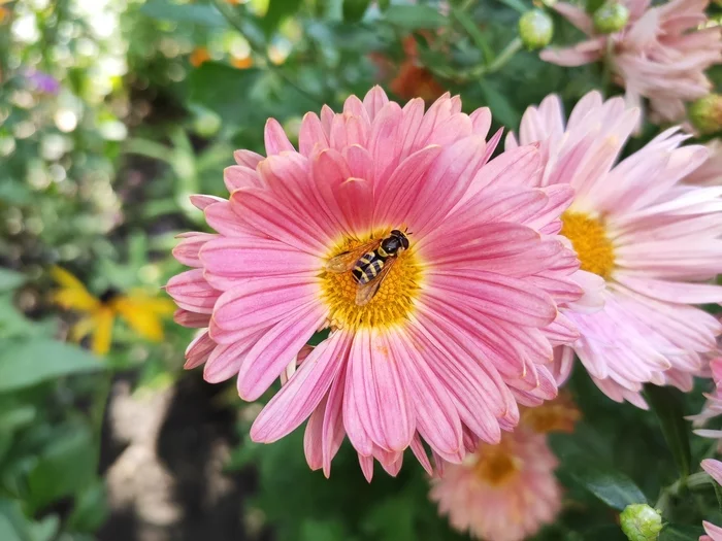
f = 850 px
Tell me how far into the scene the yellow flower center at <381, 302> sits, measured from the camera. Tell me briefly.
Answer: 0.157 meters, roughly.
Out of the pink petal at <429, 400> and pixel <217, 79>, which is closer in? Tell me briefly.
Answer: The pink petal at <429, 400> is closest.
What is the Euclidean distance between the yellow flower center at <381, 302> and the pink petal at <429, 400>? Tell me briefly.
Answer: About 0.026 meters.
